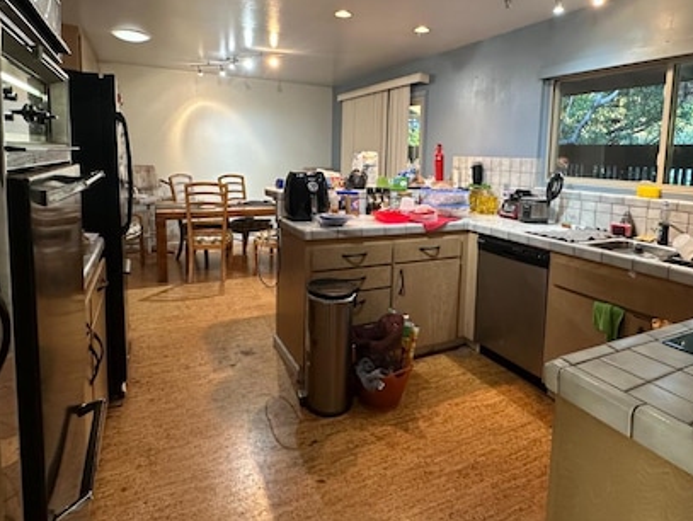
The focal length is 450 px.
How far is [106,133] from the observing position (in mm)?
2249

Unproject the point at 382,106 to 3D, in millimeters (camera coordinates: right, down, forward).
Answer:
(440, -1832, 5075)

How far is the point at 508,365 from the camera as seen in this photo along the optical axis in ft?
9.16

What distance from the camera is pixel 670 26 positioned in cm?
220

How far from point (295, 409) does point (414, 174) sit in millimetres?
2236

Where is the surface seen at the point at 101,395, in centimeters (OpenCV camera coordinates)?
(-101, 54, 209)

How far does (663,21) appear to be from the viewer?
87.7 inches

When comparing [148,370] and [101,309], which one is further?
[148,370]

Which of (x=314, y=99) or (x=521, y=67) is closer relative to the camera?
(x=521, y=67)

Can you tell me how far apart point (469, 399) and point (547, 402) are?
0.42 meters

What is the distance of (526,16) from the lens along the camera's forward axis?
287cm

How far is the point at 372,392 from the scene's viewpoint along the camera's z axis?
2.33 metres

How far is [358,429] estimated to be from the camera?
7.38 ft

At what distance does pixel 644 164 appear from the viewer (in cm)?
258

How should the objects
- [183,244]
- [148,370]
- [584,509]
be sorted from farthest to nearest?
[183,244] → [148,370] → [584,509]

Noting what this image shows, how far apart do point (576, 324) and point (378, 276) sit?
1.07 metres

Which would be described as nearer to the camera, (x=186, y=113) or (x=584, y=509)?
(x=584, y=509)

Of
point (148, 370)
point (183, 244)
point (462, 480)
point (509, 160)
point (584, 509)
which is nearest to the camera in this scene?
point (584, 509)

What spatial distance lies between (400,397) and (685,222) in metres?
1.80

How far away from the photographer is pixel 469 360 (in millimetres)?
2905

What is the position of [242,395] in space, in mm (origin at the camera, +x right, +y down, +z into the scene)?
(-532, 697, 2579)

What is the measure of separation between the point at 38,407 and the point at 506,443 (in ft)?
5.98

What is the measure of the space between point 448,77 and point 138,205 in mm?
3542
